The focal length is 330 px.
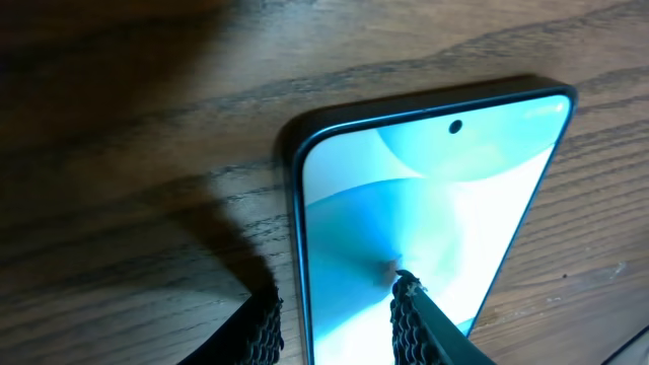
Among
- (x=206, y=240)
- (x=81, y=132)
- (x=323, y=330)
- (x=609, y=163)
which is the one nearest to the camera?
(x=81, y=132)

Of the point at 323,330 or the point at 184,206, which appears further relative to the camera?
the point at 323,330

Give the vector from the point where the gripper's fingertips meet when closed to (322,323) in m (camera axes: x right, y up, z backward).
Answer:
(0.000, -0.010, -0.007)

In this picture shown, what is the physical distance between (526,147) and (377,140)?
0.152 feet

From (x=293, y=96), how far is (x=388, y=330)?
0.094 metres

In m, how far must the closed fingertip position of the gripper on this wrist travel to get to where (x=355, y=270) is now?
0.014

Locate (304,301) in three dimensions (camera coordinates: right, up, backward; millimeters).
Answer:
(-6, -33, -93)

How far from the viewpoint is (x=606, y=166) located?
127mm

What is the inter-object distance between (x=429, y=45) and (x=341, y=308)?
0.077m

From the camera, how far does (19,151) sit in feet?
0.179

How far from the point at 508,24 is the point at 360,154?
4.6cm

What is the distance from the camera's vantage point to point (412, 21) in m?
0.067

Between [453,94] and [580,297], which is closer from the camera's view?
[453,94]

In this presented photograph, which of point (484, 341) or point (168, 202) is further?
point (484, 341)

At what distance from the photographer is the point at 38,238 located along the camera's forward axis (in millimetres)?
64

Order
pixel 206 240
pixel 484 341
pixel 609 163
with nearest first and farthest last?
1. pixel 206 240
2. pixel 609 163
3. pixel 484 341

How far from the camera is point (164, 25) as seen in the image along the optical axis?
0.052m

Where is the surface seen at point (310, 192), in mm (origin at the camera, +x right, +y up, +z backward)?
(-3, -2, -71)

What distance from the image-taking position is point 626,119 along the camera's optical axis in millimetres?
113

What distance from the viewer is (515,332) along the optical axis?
0.201 meters

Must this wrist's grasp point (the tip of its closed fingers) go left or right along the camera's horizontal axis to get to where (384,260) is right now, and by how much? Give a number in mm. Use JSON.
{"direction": "right", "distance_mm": 18}

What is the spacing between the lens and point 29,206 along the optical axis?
60mm

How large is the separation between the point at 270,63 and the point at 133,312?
72 millimetres

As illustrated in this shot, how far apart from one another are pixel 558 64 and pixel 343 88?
62 millimetres

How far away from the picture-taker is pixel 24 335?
0.250ft

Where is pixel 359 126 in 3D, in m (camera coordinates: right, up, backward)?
(0.007, 0.011, -0.066)

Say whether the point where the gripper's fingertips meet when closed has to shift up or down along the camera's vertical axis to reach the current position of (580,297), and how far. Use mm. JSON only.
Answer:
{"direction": "down", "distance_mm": 40}
